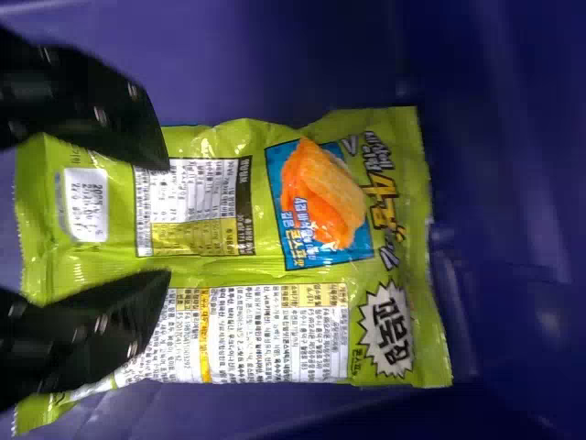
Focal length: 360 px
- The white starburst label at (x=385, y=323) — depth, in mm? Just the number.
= 195
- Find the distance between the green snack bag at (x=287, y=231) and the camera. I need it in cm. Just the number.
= 18.4
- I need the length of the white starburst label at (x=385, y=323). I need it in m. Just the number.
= 0.050
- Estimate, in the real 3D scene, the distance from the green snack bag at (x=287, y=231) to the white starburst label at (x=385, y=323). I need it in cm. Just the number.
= 7.3
